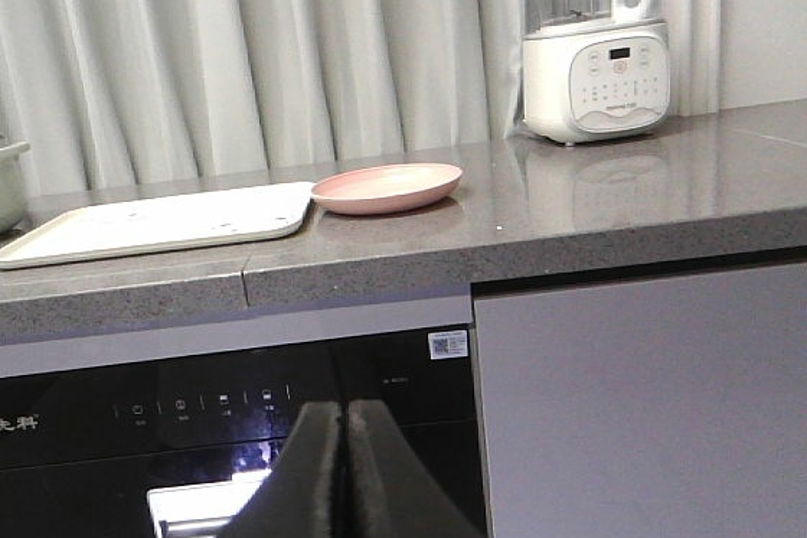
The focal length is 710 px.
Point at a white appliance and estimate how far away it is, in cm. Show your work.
Position in the image: (594, 45)
Opposite edges: (523, 48), (666, 48)
Apparent size = 666 - 523 = 143 px
Real size ≈ 21.1 cm
Depth = focal length × real size / apparent size = 710 × 21.1 / 143 = 104.8 cm
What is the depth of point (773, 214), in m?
0.683
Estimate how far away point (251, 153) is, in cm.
132.0
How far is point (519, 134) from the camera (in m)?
1.293
